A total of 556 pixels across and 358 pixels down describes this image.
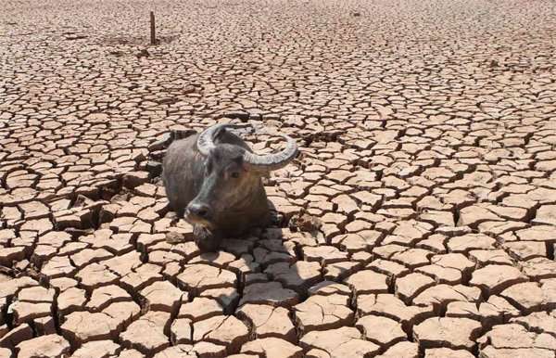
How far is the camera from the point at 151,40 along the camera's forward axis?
11.5 m

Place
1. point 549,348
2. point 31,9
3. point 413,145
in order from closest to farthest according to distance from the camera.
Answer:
point 549,348, point 413,145, point 31,9

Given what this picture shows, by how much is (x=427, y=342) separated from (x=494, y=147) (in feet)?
10.7

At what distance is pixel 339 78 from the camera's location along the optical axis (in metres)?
8.59

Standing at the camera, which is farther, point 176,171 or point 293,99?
point 293,99

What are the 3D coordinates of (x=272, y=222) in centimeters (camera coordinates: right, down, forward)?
(-4, 32, 420)

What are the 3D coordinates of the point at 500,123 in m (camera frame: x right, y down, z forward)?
(2.50, -0.62, 6.32)

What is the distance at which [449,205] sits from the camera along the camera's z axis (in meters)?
4.43

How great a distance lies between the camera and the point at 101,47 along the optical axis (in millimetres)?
10961

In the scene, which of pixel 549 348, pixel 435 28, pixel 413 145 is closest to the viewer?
pixel 549 348

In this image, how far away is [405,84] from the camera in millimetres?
8156

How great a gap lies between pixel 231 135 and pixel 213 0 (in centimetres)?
1610

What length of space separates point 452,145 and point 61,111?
4.69m

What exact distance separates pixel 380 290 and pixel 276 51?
792cm

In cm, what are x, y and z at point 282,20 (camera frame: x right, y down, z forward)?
(11, -399, 1423)

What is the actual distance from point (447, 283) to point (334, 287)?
69 centimetres

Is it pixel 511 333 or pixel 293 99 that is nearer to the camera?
pixel 511 333

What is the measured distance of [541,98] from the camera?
23.7ft

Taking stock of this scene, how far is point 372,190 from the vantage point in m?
4.75

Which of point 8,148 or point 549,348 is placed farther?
point 8,148

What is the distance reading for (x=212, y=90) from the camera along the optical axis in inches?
314

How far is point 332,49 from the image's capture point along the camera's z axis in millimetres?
10820

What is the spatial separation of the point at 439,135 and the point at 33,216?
4.04 m
